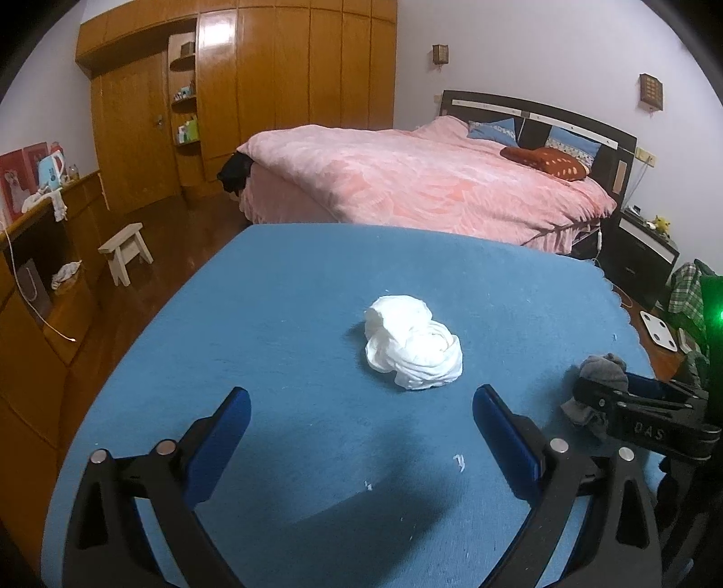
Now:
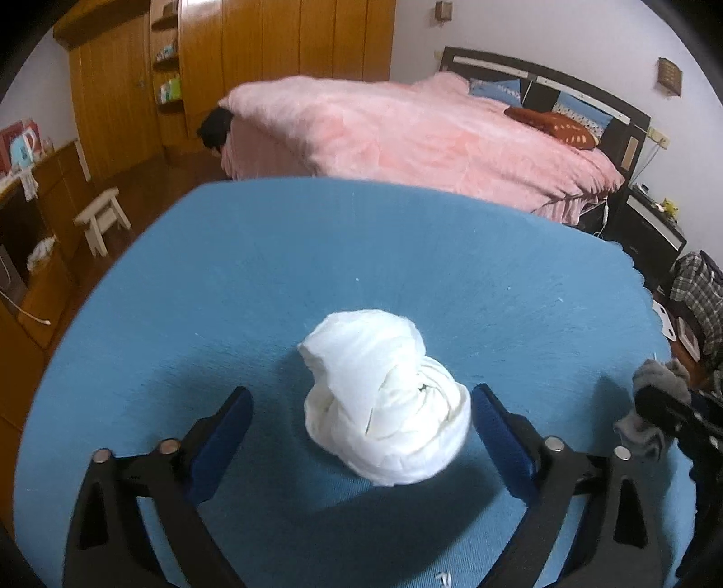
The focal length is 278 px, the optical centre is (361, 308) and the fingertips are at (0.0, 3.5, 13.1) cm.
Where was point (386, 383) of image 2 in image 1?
[411, 331]
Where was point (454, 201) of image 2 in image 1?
[452, 239]
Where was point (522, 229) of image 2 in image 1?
[501, 257]
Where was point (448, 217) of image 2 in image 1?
[446, 251]
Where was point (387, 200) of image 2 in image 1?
[401, 241]
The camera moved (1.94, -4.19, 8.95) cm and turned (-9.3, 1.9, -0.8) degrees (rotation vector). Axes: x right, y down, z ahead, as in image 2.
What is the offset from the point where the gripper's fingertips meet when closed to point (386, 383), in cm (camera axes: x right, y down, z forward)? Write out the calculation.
In image 1: (411, 331)
Lens distortion: small
Corrected for the turn = (411, 331) rotated by (9.3, -1.9, 0.8) degrees = (401, 286)
Shift in y = 286 − 383 = -97 px
Pixels from centre = 286 − 308 = -22 px
Depth = (focal length × move down − pixels from centre × move ahead) ÷ shift = (278 × (-4.19) − (-22) × 8.95) ÷ (-97) = (-1164.82 − (-196.9)) ÷ (-97) = -967.92 ÷ (-97) = 10.0 cm
Right of the camera = (x − centre x) × depth ÷ focal length = (386 − 361) × 10.0 ÷ 278 = 0.9 cm
Down from the camera = (y − centre y) × depth ÷ focal length = (383 − 308) × 10.0 ÷ 278 = 2.7 cm
From the fingertips = (right, down, depth) − fingertips = (0.9, 2.7, 10.0) − (0.0, 3.5, 13.1) = (0.9, -0.8, -3.1) cm
Would the fingertips close on that exact spot? maybe
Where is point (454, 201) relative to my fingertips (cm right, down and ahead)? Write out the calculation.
In image 1: (452, 239)
Lens distortion: too large to triangulate
Depth ≈ 26.9 cm
Right of the camera ≈ 9.9 cm
Down from the camera ≈ -11.5 cm
From the fingertips = (right, down, depth) − fingertips = (9.9, -11.5, 26.9) − (0.0, 3.5, 13.1) = (9.9, -15.0, 13.8) cm
Would the fingertips close on that exact spot? no
